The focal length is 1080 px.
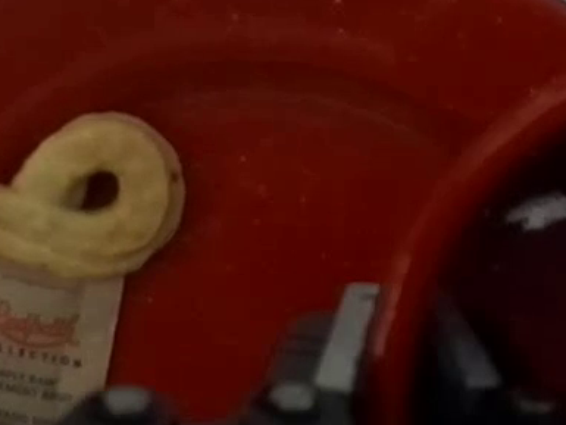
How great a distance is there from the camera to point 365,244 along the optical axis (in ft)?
0.941

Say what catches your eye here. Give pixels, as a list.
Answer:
- ring biscuit [62,227]

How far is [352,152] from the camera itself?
0.282m

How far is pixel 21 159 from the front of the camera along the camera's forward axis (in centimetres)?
27.2

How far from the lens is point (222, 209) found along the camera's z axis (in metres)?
0.285

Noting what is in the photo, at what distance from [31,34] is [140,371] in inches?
3.72

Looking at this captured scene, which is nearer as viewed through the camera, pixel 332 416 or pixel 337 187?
pixel 332 416

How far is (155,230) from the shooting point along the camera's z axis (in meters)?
0.272

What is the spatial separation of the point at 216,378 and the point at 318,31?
0.316 feet

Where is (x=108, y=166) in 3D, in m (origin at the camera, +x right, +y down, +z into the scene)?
(-0.044, -0.011, 0.267)

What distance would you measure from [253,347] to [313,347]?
0.136 m

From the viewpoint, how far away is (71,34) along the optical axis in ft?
0.869

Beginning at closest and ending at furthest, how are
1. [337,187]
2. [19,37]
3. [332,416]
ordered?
[332,416], [19,37], [337,187]

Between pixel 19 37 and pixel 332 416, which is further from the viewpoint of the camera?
pixel 19 37

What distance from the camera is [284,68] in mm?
274

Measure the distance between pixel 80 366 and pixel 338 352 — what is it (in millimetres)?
151

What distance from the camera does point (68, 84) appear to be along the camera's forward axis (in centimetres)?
26.9

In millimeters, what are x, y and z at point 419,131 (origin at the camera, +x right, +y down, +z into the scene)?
(34, -20, 279)
